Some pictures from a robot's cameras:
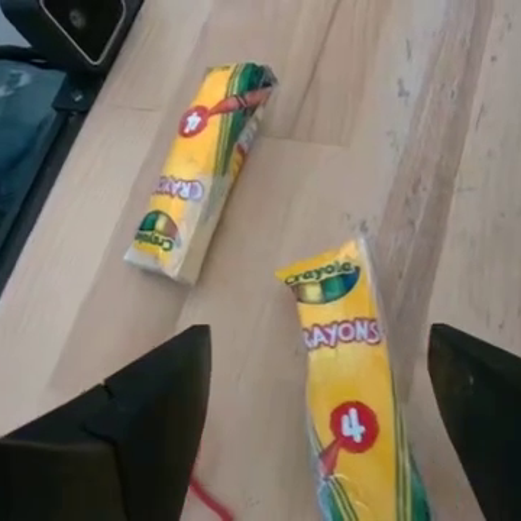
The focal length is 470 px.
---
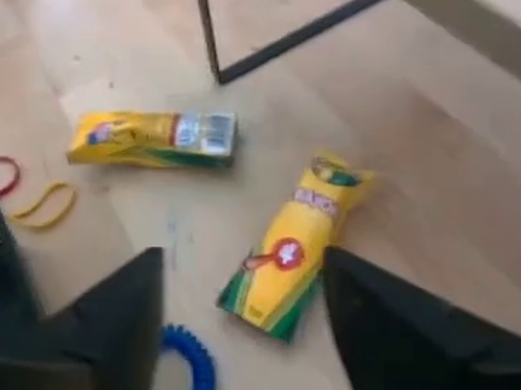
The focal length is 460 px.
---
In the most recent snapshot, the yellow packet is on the left.
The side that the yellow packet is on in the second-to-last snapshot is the right.
